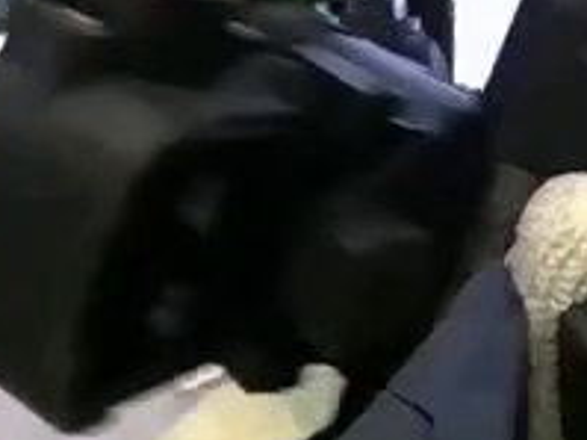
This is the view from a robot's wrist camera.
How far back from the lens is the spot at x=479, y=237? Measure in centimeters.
Somewhere near 16.9 cm.
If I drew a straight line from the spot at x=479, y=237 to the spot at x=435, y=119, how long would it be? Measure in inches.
Around 0.9 in, point to point.
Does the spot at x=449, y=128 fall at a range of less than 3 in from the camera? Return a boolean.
false
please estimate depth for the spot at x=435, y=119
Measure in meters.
About 0.168 m from the camera.
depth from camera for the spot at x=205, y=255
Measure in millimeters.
157 mm from the camera.
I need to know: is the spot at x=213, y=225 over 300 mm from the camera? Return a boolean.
false
